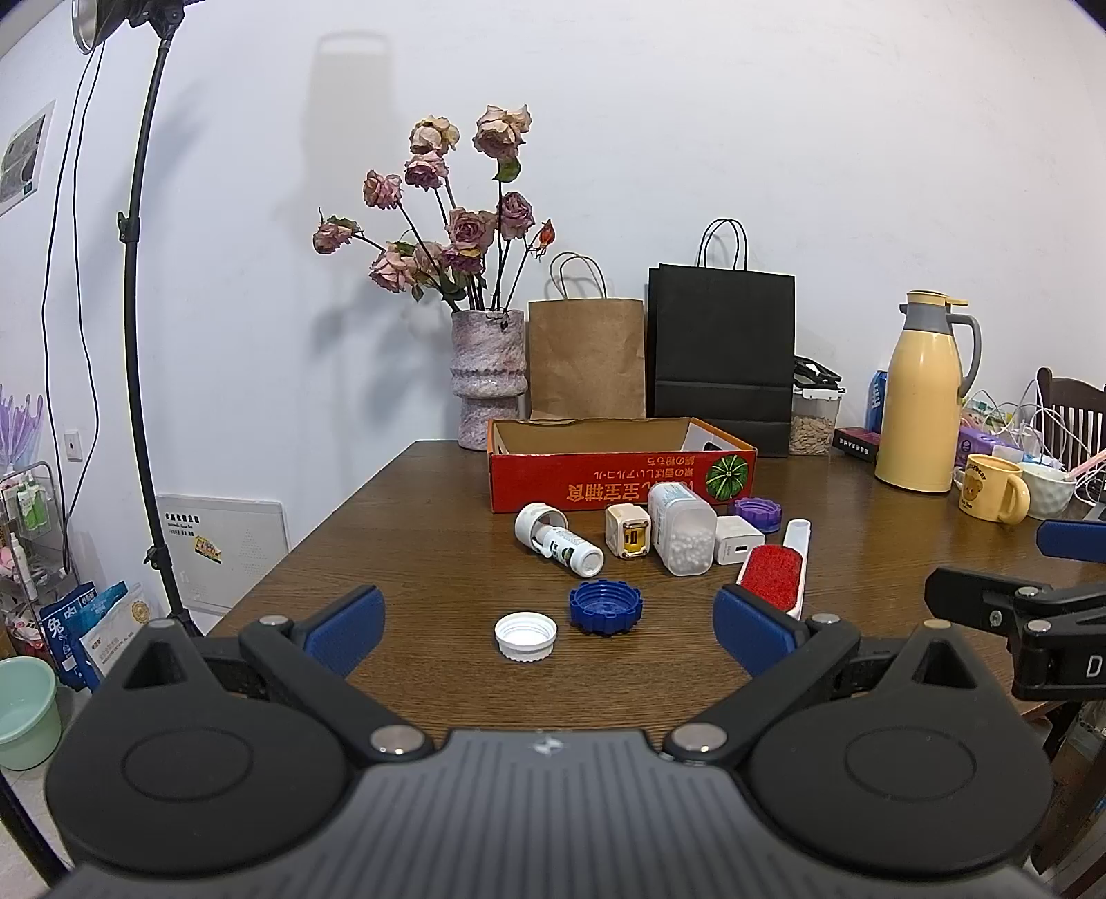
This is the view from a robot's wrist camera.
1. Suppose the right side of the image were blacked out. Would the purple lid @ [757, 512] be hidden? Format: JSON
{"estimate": "yes"}
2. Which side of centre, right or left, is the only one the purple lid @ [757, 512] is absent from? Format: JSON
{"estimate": "left"}
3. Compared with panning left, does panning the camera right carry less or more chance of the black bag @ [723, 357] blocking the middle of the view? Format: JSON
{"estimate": "more"}
